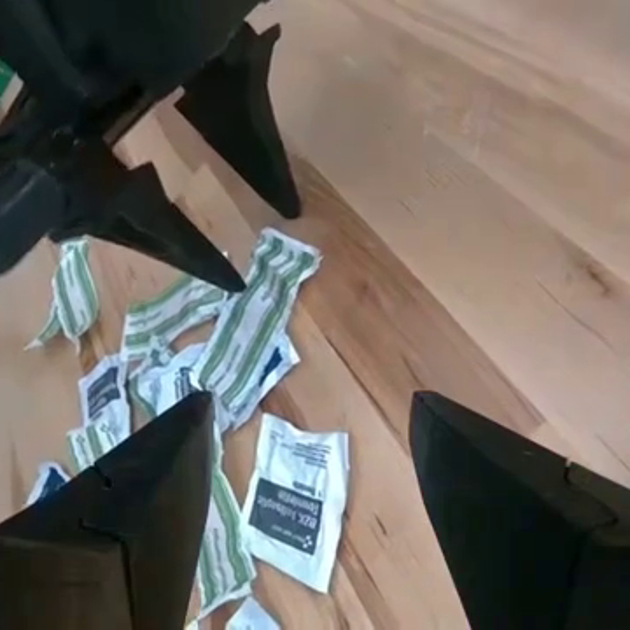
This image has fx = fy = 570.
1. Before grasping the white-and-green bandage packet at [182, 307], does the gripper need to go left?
Yep.
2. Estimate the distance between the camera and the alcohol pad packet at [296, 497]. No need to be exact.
22 cm.
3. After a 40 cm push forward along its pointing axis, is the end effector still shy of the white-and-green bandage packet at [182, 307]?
Nope.
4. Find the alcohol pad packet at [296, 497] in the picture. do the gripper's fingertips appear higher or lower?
Higher.
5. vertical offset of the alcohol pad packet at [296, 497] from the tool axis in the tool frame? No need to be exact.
9 cm down.
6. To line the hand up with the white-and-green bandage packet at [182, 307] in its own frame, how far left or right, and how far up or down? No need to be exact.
6 cm left / 5 cm down.
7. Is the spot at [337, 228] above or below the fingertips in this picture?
Above.
